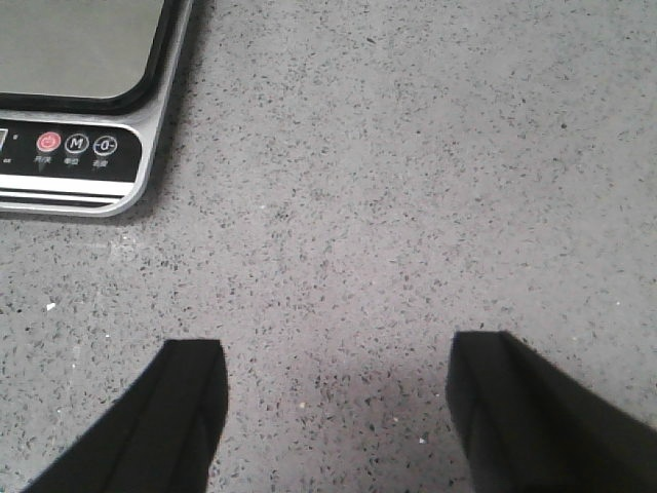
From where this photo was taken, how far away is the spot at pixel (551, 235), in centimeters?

26.5 cm

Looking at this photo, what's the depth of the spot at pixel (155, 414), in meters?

0.083 m

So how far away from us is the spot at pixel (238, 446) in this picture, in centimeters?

21.9 cm

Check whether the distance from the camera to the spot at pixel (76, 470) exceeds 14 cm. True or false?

false

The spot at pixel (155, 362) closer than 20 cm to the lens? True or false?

true

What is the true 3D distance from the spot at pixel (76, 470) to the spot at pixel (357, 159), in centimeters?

23.3 cm

